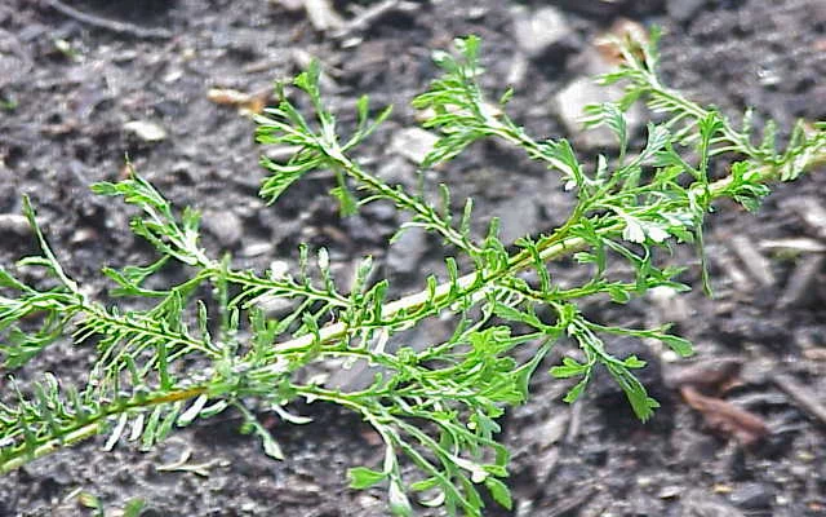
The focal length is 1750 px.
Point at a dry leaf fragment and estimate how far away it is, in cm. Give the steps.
Pixel: (727, 416)
Edges: (680, 390), (763, 437)
Span in the image = sqrt((763 - 680)**2 + (437 - 390)**2) = 95 px
Physical span ~ 2.6 cm
Distance = focal length * physical span / span in the image = 1750 * 2.6 / 95 = 47.9 cm
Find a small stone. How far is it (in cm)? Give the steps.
Pixel: (540, 30)
Edges: (514, 31), (569, 27)
Span in the image = sqrt((569 - 514)**2 + (31 - 27)**2) = 55 px
Physical span ~ 1.8 cm
Distance = focal length * physical span / span in the image = 1750 * 1.8 / 55 = 57.3 cm
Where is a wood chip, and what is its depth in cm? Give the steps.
Pixel: (240, 100)
Edges: (207, 94), (266, 102)
Span in the image = sqrt((266 - 207)**2 + (102 - 94)**2) = 60 px
Physical span ~ 1.9 cm
Distance = focal length * physical span / span in the image = 1750 * 1.9 / 60 = 55.4 cm
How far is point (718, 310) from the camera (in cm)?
50.4
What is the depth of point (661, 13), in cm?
58.6
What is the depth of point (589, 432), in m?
0.48
